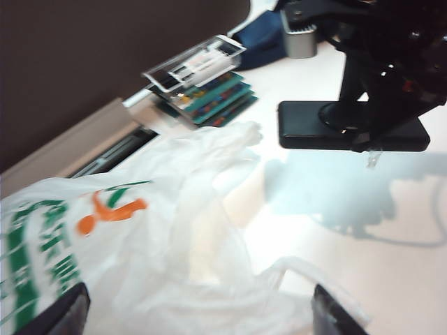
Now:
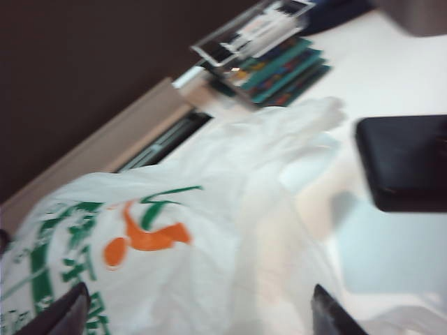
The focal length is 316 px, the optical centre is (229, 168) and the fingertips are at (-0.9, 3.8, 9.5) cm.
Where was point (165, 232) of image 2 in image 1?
[127, 207]
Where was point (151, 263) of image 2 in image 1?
[116, 228]
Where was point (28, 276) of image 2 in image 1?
[5, 253]
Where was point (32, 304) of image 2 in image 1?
[9, 274]
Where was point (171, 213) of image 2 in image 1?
[132, 195]
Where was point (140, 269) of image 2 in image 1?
[108, 233]
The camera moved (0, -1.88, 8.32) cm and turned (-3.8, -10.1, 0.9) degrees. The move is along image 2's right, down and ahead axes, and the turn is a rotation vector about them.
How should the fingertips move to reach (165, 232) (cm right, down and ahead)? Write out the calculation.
In image 1: (127, 207)
Lens distortion: small
Corrected for the turn = (127, 207) rotated by (3.8, 10.1, -0.9) degrees = (187, 186)
Parallax in y = 186 − 232 = -46 px
Pixels from centre = 186 − 168 = 18 px
Depth = (focal length × move down − pixels from centre × move ahead) / parallax = (316 × (-1.88) − 18 × 8.32) / (-46) = (-594.08 − 149.76) / (-46) = -743.84 / (-46) = 16.2 cm
Right of the camera = (x − centre x) × depth / focal length = (165 − 229) × 16.2 / 316 = -3.3 cm
Down from the camera = (y − centre y) × depth / focal length = (232 − 168) × 16.2 / 316 = 3.3 cm
Offset = (right, down, depth) − fingertips = (-3.3, 3.3, 16.2) − (-0.9, 3.8, 9.5) = (-2.4, -0.5, 6.7) cm
Between the fingers? no
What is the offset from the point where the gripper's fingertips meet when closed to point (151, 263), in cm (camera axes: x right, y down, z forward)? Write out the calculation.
In image 1: (116, 228)
Lens distortion: small
Corrected for the turn = (116, 228) rotated by (3.8, 10.1, -0.9) degrees = (177, 206)
Parallax in y = 206 − 263 = -57 px
Pixels from centre = 206 − 168 = 38 px
Depth = (focal length × move down − pixels from centre × move ahead) / parallax = (316 × (-1.88) − 38 × 8.32) / (-57) = (-594.08 − 316.16) / (-57) = -910.24 / (-57) = 16.0 cm
Right of the camera = (x − centre x) × depth / focal length = (151 − 229) × 16.0 / 316 = -3.9 cm
Down from the camera = (y − centre y) × depth / focal length = (263 − 168) × 16.0 / 316 = 4.8 cm
Offset = (right, down, depth) − fingertips = (-3.9, 4.8, 16.0) − (-0.9, 3.8, 9.5) = (-3.0, 1.0, 6.5) cm
Between the fingers? no
